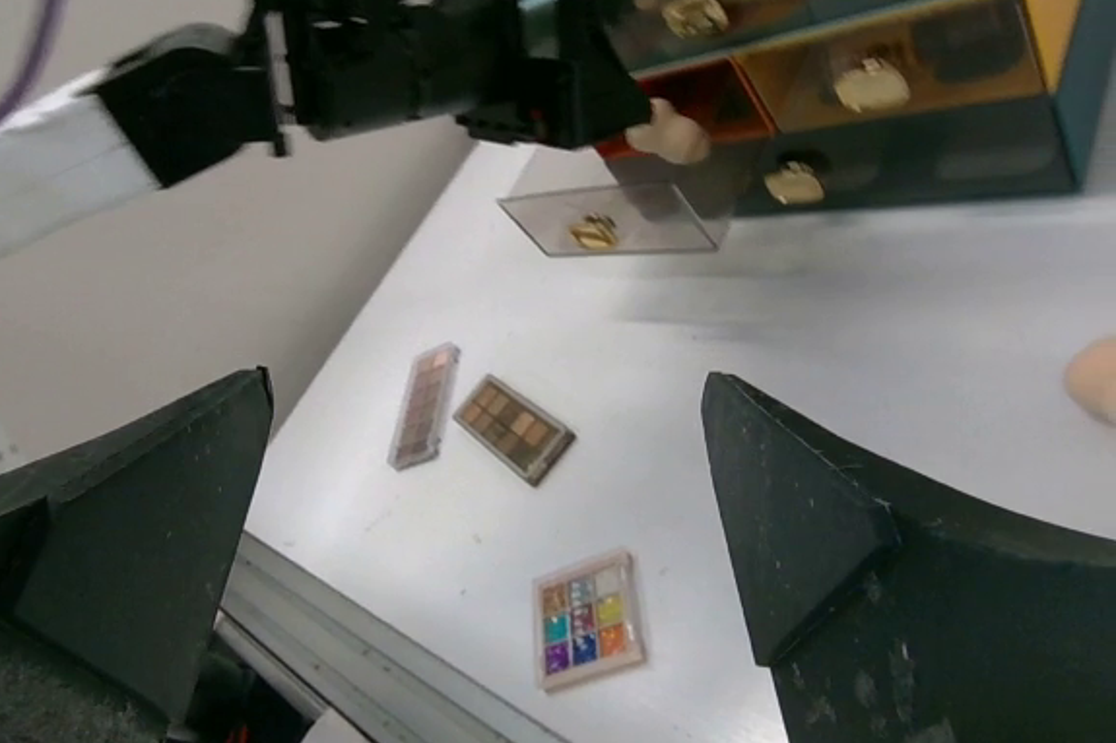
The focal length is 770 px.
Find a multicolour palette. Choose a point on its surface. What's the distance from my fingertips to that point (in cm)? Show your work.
Where the fingertips would meet: at (482, 389), depth ≈ 14.9 cm
Multicolour palette: at (587, 621), depth ≈ 46.6 cm
Forward = object depth − fingertip depth = 46.6 − 14.9 = 31.7 cm
Right of the fingertips ≈ 5.2 cm
Down from the fingertips ≈ 18.4 cm
Total distance = √(forward² + right² + down²) = √(31.7² + 5.2² + 18.4²) = 37.0 cm
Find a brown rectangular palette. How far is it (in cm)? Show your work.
Pixel: (523, 437)
Edges: (493, 452), (532, 404)
Size in pixels = √((532 − 493)² + (452 − 404)²) = 62 px
Physical size ≈ 5.0 cm
Distance = focal length × physical size ÷ size in pixels = 770 × 5.0 ÷ 62 = 62.1 cm
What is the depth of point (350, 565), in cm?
64.4
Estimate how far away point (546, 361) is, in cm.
65.8
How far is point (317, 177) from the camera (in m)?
0.977
